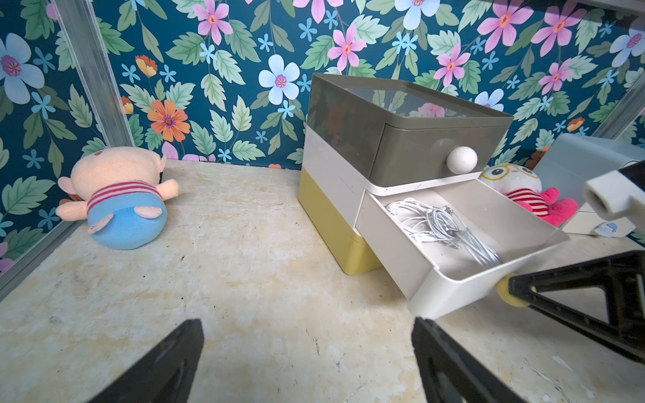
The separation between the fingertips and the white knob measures 24 cm.
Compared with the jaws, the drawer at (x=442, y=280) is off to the right.
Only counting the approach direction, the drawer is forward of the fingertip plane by 7 cm.
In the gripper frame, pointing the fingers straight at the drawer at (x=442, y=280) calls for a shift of 10 cm right and 5 cm down.
